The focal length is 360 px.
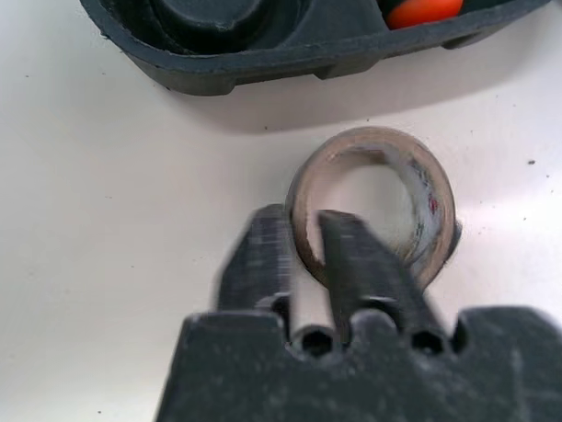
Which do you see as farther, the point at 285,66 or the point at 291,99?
the point at 291,99

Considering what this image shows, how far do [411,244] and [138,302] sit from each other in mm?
86

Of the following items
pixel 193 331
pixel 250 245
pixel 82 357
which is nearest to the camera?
pixel 193 331

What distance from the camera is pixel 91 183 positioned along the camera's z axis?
0.108m

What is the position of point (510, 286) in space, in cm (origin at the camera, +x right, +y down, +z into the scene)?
(7.6, 2.5, 12.1)

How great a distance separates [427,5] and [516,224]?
76 millimetres

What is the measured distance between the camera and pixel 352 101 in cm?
11.6

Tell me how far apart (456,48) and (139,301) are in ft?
0.416

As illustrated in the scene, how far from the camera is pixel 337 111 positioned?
115mm

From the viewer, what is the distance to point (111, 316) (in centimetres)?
10.8

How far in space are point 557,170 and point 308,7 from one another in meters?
0.100

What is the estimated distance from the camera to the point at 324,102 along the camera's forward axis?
4.53 inches

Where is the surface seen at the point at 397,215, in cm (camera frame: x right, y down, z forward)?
(3.7, 0.1, 11.4)

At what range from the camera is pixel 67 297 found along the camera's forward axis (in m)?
0.107

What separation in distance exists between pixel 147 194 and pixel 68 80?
0.042m

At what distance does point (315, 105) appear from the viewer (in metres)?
0.115

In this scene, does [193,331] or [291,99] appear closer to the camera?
[193,331]

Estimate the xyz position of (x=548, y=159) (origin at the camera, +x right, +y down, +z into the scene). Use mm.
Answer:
(92, -18, 124)

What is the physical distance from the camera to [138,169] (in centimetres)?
11.0

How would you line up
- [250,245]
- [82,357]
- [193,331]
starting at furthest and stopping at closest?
[82,357] > [250,245] > [193,331]

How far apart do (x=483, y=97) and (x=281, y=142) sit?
70 mm

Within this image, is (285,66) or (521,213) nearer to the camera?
(285,66)

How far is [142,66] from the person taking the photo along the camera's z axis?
93mm
